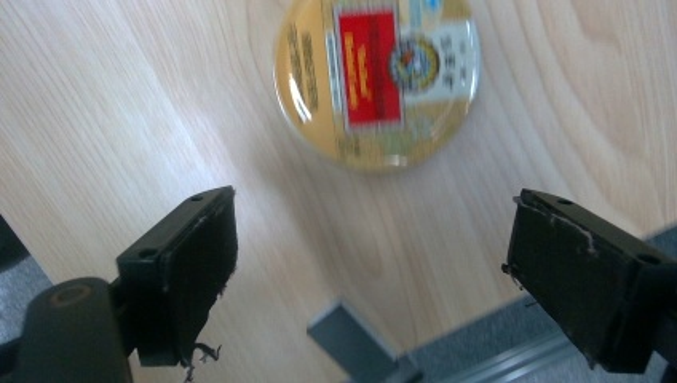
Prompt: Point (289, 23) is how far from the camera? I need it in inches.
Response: 4.4

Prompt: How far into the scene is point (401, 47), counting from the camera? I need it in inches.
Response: 4.5

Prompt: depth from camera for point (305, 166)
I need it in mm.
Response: 143

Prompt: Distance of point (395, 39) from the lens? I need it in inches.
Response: 4.5

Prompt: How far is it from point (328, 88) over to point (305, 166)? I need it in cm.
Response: 3.8

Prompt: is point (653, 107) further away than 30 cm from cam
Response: No

